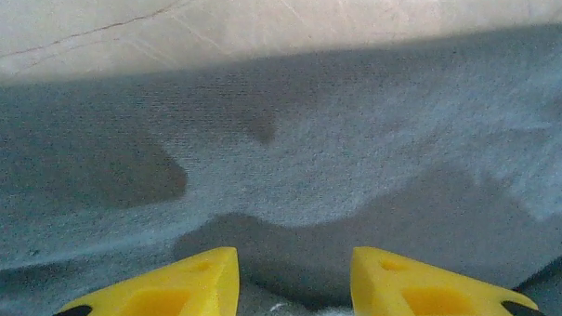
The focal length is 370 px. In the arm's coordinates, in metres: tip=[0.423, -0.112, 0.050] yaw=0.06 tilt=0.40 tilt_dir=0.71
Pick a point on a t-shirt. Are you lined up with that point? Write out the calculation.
T-shirt: at (325, 155)
Spot straight below the gripper: (265, 217)
Error right in the image ~ 0.020 m
Error up in the image ~ 0.020 m
Image right, in the arm's axes = (cos(yaw), sin(yaw)) = (cos(0.06), sin(0.06)) = (0.998, 0.060)
Image up, in the arm's axes = (-sin(yaw), cos(yaw)) = (-0.060, 0.998)
Move = error right * image right + error up * image up = 0.020 * (0.998, 0.060) + 0.020 * (-0.060, 0.998) = (0.019, 0.021) m
Target = tip + move = (0.423, -0.112) + (0.019, 0.021) = (0.442, -0.091) m
Length of the move = sqrt(0.019**2 + 0.021**2) = 0.028 m
Lined up (within 0.02 m)? 0.028 >= 0.02, so no
